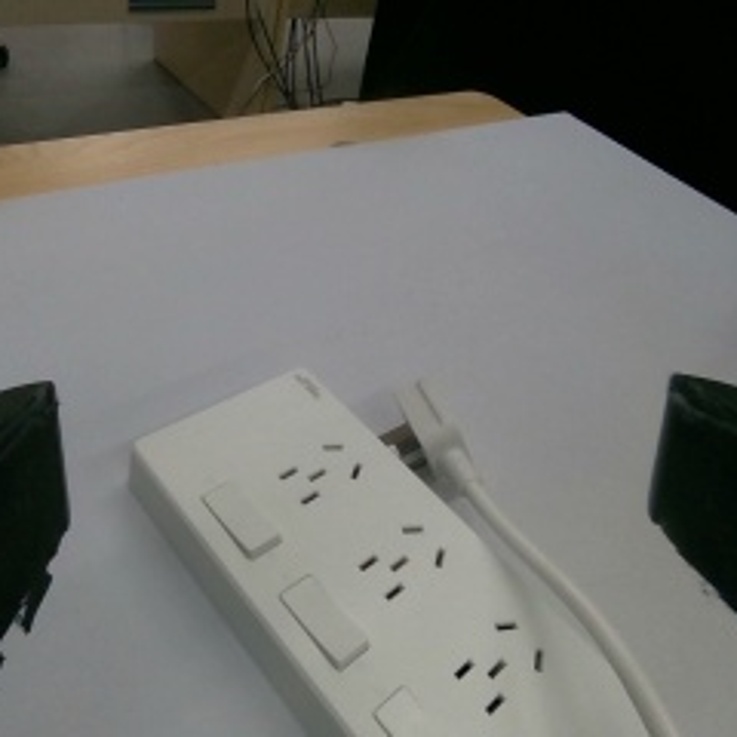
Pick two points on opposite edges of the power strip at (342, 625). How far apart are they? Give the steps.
Physical size ≈ 8.6 cm
Edges: (274, 682), (464, 526)
Size in pixels = √((464 − 274)² + (682 − 526)²) = 246 px
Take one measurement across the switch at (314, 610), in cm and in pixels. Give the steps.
Physical size ≈ 2.9 cm
Edges: (292, 585), (355, 657)
Size in pixels = √((355 − 292)² + (657 − 585)²) = 96 px
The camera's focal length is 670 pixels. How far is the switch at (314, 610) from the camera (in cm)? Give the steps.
Depth = focal length × physical size / size in pixels = 670 × 2.9 / 96 = 20.2 cm
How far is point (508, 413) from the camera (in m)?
0.33
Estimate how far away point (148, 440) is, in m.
0.24
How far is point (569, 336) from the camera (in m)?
0.39
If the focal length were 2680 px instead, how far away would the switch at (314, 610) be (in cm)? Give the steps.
Depth = focal length × physical size / size in pixels = 2680 × 2.9 / 96 = 81.0 cm
